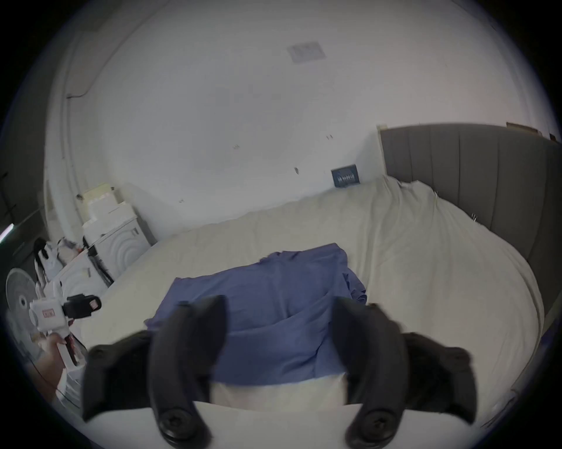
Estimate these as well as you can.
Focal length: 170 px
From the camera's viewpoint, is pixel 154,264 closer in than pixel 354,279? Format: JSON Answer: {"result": false}
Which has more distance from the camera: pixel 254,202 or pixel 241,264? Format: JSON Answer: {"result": "pixel 254,202"}
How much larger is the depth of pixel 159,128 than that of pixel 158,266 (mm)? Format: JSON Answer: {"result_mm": 206}
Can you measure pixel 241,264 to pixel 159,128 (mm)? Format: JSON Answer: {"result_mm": 1337}
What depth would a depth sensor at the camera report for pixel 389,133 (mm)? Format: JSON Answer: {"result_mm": 686}
